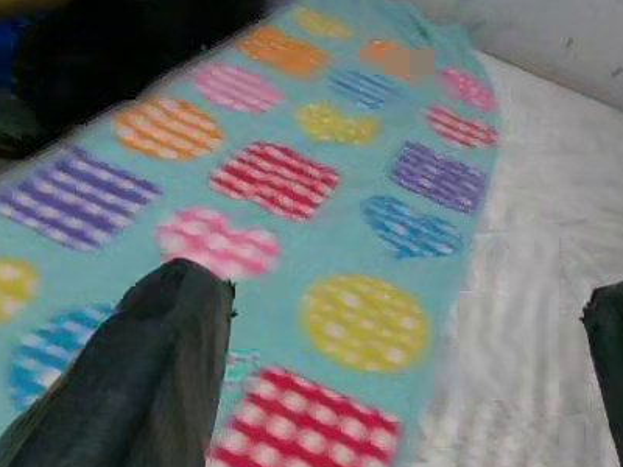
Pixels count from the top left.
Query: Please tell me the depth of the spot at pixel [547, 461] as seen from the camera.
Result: 56.1 centimetres
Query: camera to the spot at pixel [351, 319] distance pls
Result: 64.3 centimetres
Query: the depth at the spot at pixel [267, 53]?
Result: 107.0 centimetres
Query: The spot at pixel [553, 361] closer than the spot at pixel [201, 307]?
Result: no
